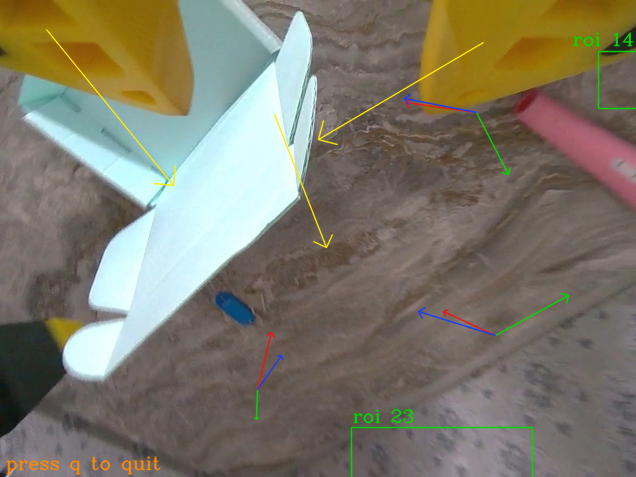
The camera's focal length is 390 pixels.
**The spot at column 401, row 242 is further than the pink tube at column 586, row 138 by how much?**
Estimated 0.08 metres.

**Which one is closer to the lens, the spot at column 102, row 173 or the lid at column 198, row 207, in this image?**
The lid at column 198, row 207, I think.

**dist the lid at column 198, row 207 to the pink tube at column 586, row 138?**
About 0.26 metres, straight-line.

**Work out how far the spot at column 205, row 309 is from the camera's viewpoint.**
Maybe 0.41 metres.

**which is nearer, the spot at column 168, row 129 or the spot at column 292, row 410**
That would be the spot at column 168, row 129.

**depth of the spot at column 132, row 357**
Estimated at 0.46 metres.

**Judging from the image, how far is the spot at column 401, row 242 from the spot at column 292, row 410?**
That's roughly 0.28 metres.

